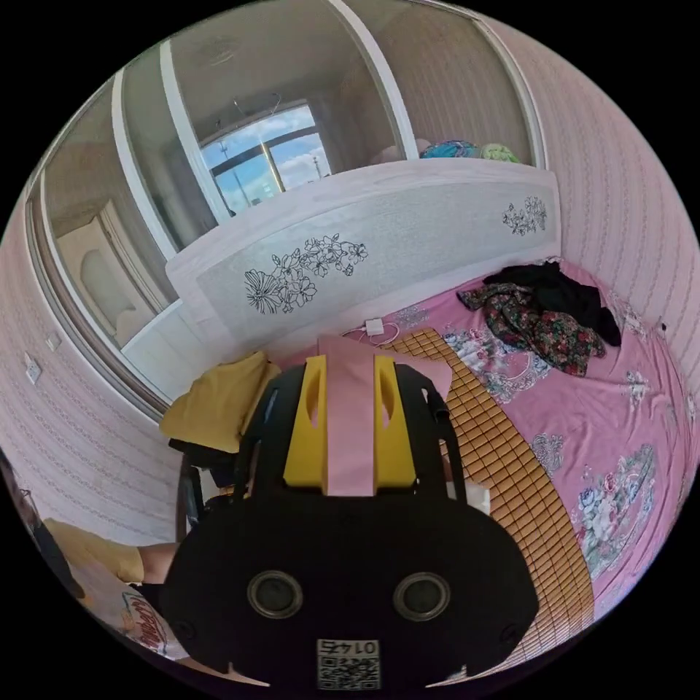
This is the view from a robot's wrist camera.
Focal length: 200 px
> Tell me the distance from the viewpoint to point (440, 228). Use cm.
60.5
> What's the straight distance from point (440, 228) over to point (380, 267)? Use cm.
26.9
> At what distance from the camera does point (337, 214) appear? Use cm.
54.0
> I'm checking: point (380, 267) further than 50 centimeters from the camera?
yes
